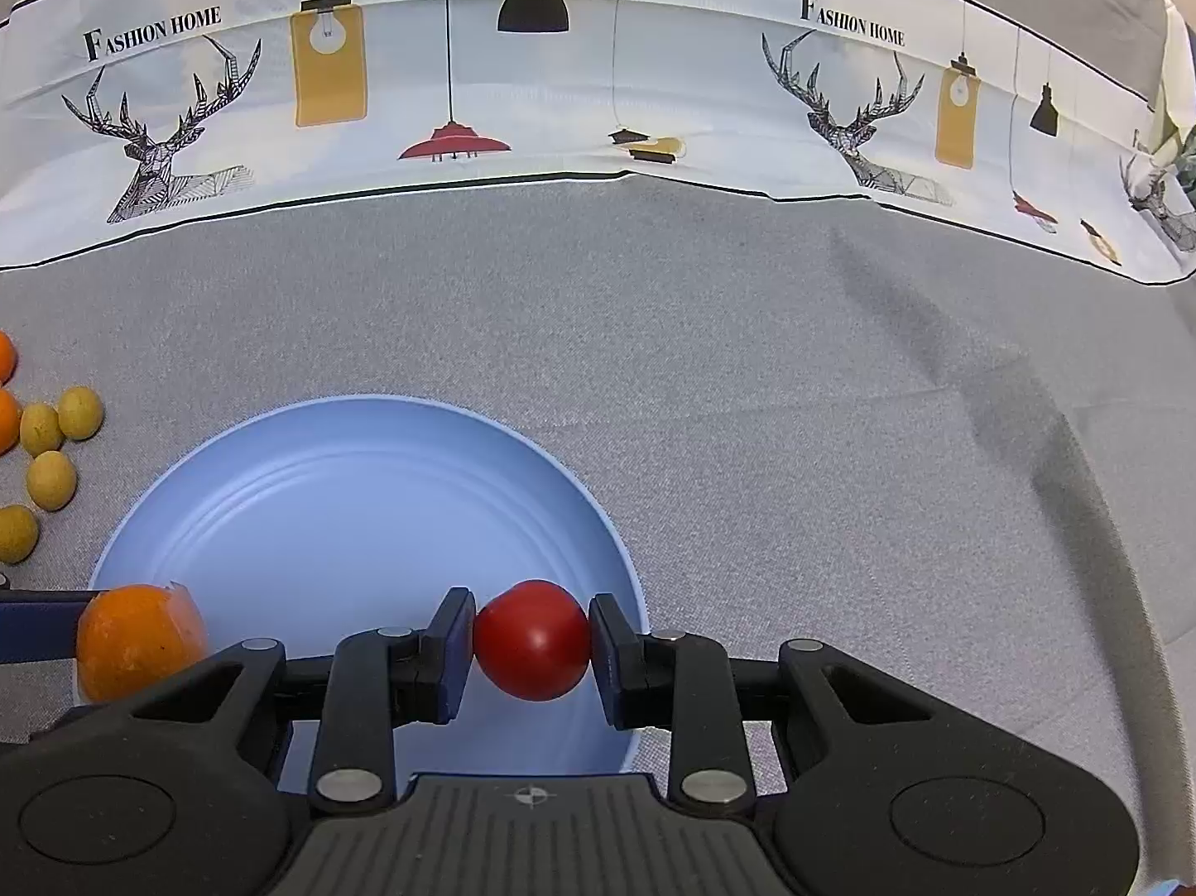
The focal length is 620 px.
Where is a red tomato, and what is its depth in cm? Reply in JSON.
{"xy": [531, 636], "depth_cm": 13.4}
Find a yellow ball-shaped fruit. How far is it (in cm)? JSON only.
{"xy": [49, 479], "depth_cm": 22.1}
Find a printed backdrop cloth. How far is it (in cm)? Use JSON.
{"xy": [895, 412], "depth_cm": 28.7}
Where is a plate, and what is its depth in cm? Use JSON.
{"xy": [324, 520], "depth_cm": 23.1}
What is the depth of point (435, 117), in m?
0.437
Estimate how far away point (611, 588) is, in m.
0.208
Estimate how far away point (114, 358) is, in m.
0.287
